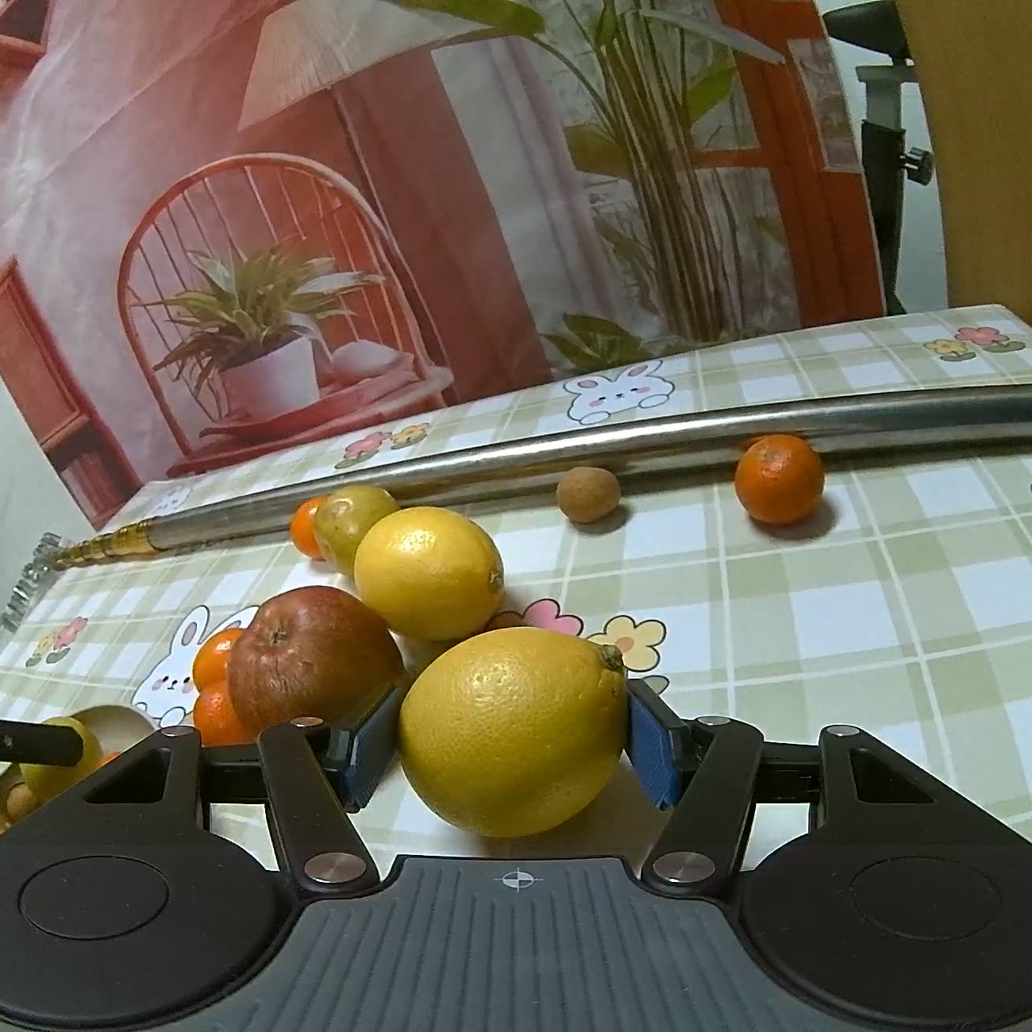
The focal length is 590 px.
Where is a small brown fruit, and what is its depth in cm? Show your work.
Location: (587, 493)
Endpoints: (560, 508), (617, 479)
Apparent span = sqrt((617 - 560)^2 + (508 - 479)^2) = 64 px
Real span: about 3.0 cm
Depth = focal length * real span / apparent span = 590 * 3.0 / 64 = 27.7 cm
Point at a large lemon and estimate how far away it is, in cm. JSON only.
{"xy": [514, 729], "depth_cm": 11.3}
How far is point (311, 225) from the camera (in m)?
0.557
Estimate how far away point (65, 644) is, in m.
0.388
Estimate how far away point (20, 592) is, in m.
0.564
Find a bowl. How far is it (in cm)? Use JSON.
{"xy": [121, 718], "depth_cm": 24.2}
